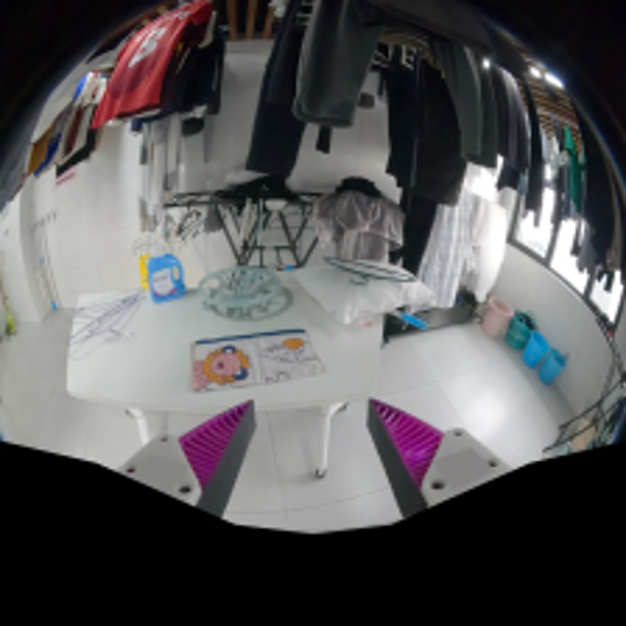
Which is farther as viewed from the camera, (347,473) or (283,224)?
(283,224)

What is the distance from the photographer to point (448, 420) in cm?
140.3

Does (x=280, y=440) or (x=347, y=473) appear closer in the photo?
(x=347, y=473)

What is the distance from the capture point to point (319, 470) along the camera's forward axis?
3.414ft

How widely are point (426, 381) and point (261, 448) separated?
131.1cm

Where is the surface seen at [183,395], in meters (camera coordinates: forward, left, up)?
(0.508, 0.316, -0.202)

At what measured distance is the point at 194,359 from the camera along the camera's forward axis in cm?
61.5

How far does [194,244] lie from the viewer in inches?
73.36

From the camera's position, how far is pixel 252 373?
60.1 cm

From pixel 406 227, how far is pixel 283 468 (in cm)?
168.3

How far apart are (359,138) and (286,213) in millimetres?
1033

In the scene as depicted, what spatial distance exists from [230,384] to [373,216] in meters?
1.254

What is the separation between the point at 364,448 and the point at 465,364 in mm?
1352

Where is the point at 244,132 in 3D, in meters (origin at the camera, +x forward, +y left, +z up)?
(1.400, 0.513, 1.336)

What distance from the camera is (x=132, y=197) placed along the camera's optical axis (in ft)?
4.630

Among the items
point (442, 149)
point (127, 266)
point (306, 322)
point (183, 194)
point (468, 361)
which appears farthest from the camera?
point (468, 361)

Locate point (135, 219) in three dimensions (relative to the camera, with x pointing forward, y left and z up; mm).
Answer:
(1524, 1491, 778)

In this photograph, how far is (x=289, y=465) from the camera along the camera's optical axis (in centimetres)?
110.2

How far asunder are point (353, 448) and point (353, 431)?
11.9cm

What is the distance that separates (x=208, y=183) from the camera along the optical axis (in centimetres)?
155.3

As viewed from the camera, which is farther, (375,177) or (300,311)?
(375,177)

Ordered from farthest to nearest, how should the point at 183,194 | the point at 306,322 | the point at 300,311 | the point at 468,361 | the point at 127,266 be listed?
the point at 468,361
the point at 127,266
the point at 183,194
the point at 300,311
the point at 306,322

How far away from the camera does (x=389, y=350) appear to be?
6.635ft
